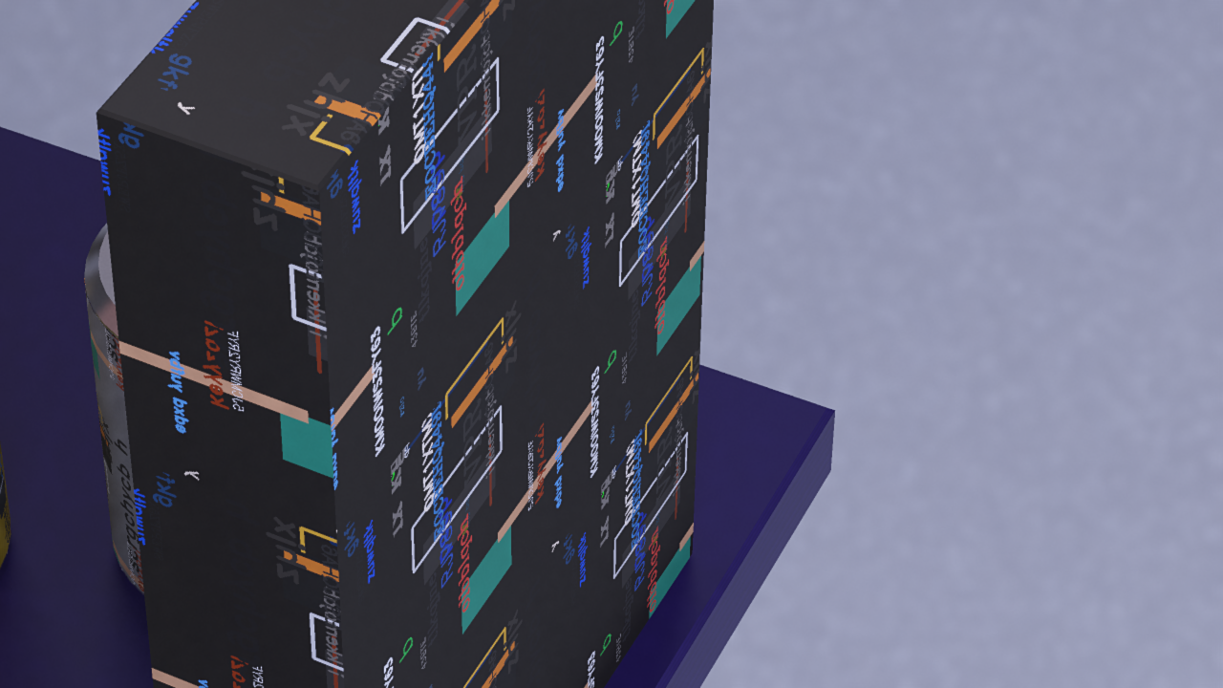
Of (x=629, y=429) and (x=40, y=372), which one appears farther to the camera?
(x=40, y=372)

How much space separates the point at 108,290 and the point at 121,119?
0.240 metres

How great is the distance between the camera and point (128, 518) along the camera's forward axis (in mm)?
1139

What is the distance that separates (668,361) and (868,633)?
1.234m

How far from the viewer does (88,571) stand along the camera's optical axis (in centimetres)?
116.8

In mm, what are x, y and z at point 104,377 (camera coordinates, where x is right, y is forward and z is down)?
(-136, 1107, 9)

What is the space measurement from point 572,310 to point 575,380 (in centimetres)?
2.6

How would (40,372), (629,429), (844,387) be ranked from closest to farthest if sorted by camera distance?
(629,429) → (40,372) → (844,387)

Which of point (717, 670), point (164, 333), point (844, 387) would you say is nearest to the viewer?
point (164, 333)

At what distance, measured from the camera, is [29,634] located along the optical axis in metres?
1.151

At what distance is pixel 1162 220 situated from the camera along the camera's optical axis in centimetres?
255.8

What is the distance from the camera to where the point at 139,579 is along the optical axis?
115.4 centimetres

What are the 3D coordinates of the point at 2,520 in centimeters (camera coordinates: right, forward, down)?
(-17.1, 115.7, 5.0)

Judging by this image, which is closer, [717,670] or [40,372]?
[40,372]

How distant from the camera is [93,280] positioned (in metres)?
1.097

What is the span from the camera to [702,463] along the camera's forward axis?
1.201 metres

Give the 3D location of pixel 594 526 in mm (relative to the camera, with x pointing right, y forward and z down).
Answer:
(-4, 1083, 48)

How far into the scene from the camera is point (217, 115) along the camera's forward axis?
0.856 metres

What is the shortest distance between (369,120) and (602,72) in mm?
129

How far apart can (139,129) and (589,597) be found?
0.933 ft

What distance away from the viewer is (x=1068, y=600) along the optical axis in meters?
2.331

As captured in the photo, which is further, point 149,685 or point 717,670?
point 717,670

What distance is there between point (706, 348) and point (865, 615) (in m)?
0.230
